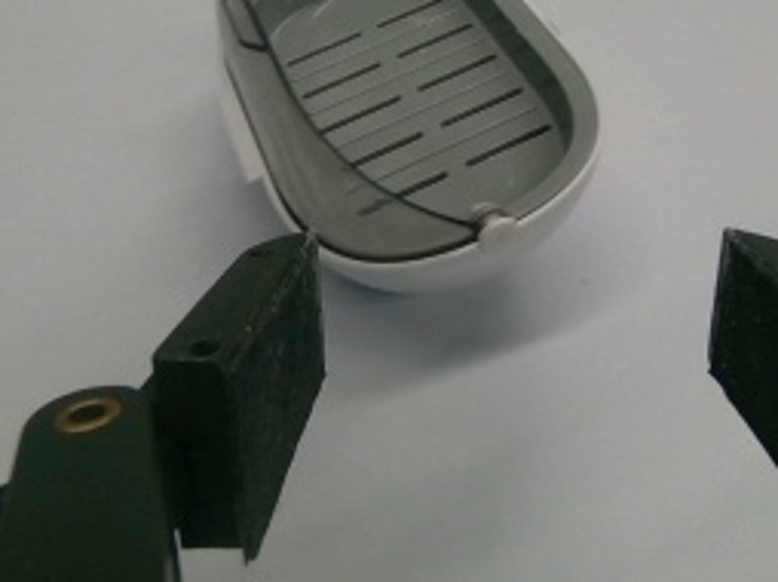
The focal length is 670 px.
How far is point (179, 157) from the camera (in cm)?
21.7
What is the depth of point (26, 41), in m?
0.24
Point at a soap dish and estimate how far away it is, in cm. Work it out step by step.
Pixel: (415, 102)
Opposite edges: (225, 110), (598, 110)
Span in pixels = 598 - 225 = 373 px
Real span: about 10.4 cm
Distance from the camera = focal length * real span / span in pixels = 670 * 10.4 / 373 = 18.7 cm
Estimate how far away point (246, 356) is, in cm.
7.3
